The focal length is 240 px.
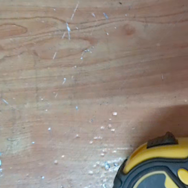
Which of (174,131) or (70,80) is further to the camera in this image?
(70,80)

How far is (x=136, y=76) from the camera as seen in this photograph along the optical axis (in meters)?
0.179

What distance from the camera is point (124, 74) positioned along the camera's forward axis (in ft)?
0.599

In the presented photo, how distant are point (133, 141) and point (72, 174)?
0.052m

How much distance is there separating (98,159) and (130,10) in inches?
4.24

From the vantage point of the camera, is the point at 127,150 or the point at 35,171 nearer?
the point at 127,150

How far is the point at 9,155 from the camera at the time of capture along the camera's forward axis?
213 mm

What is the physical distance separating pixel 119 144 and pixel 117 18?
0.291 feet

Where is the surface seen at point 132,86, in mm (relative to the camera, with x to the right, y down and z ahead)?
(30, -5, 181)

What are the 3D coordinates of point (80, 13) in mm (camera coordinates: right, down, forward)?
(-8, -58, 192)

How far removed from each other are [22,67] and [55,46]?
3.1 centimetres

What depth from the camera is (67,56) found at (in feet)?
0.644

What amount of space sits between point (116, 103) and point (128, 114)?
0.46 inches

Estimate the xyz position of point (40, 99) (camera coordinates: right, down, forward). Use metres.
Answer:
(-0.038, 0.003, 0.204)

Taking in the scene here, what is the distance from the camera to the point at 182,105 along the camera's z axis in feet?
0.556

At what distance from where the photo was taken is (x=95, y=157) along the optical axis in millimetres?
191

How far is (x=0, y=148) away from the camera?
0.215 meters

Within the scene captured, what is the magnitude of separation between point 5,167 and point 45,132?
0.041 metres

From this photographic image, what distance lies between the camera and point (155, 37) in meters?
0.174

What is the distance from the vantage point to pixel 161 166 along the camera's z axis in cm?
14.3
